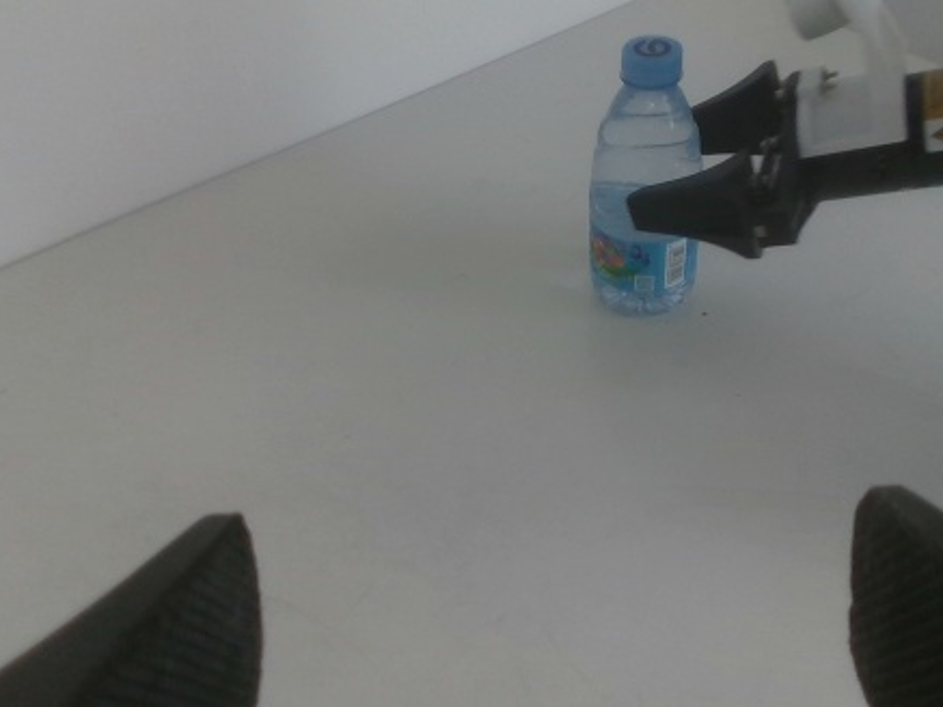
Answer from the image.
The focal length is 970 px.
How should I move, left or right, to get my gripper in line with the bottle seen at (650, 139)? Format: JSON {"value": "right"}
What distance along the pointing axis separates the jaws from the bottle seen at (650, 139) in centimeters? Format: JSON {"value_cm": 40.6}
